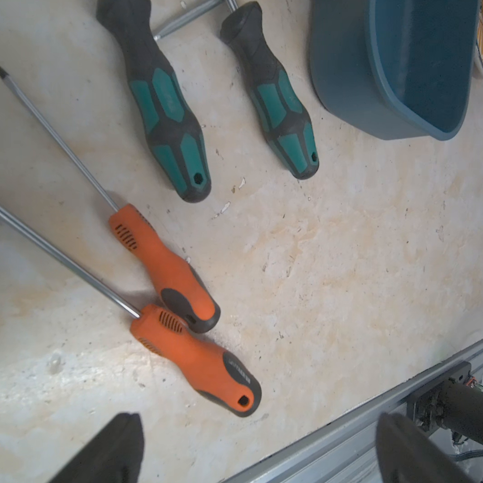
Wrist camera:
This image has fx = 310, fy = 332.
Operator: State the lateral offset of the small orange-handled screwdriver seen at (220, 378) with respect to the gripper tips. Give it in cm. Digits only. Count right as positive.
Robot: -1.8
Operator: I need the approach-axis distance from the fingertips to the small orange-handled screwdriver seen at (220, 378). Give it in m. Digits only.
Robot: 0.069
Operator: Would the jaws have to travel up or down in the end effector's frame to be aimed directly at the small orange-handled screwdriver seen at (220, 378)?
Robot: down
